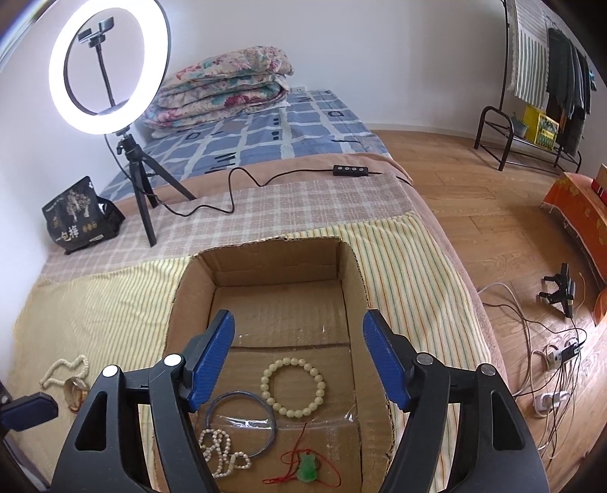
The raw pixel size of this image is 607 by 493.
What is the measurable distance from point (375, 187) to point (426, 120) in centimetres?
149.7

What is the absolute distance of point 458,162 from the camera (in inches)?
42.36

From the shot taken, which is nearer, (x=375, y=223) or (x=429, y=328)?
(x=429, y=328)

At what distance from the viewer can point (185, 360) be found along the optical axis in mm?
74

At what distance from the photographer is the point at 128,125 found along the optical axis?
0.26m

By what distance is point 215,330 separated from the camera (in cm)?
9.3

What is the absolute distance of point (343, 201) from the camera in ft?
1.22

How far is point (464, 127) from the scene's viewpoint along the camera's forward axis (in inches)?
51.34

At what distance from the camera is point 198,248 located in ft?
1.10

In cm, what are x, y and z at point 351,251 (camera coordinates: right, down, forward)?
(4.9, 0.0, 21.5)

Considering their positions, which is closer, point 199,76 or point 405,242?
point 405,242

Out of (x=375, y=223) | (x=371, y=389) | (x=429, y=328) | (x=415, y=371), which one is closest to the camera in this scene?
(x=415, y=371)

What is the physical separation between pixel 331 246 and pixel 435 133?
5.747 feet

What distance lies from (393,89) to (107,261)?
1.72m

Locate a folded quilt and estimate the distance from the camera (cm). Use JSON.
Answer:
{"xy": [224, 87], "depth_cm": 79.6}

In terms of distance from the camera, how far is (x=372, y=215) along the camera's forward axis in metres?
0.34

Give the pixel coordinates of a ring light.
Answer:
(110,68)

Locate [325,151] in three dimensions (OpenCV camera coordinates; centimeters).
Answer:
(6.5, -24.7, 53.3)

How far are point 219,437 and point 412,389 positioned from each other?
7.59 inches

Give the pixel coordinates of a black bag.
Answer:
[78, 216]

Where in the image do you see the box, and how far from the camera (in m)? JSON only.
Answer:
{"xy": [353, 266], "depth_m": 0.211}
